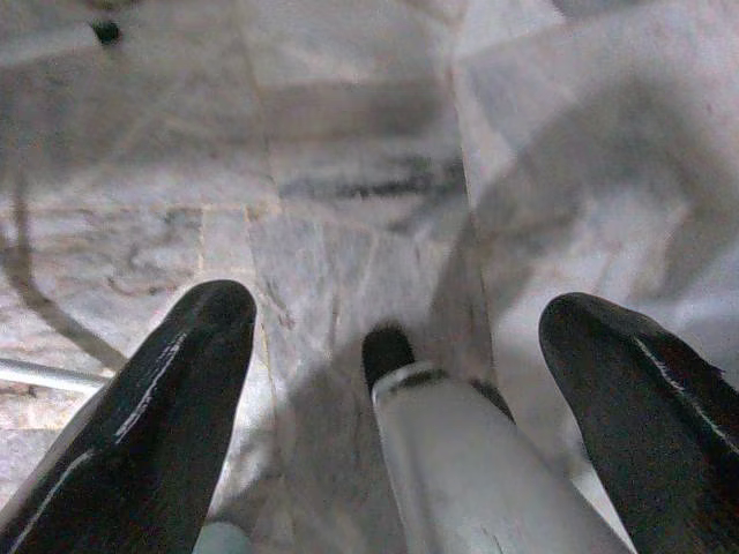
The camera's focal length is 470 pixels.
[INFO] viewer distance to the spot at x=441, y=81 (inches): 25.9
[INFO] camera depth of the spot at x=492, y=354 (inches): 25.7
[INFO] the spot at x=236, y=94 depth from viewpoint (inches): 25.5
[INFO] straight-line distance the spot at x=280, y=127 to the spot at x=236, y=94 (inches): 3.0
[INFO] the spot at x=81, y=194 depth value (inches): 25.4
